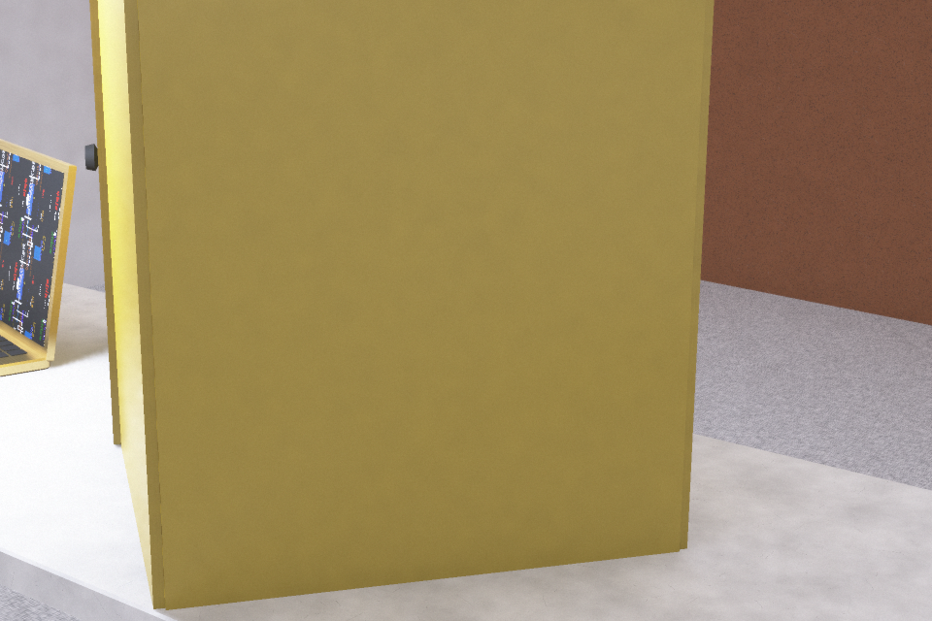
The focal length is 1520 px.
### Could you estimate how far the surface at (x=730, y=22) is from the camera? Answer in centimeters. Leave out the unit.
501.2

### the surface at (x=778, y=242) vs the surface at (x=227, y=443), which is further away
surface at (x=778, y=242)

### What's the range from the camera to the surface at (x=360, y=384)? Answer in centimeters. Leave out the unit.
98.3

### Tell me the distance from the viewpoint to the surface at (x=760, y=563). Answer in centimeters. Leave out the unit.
106.3

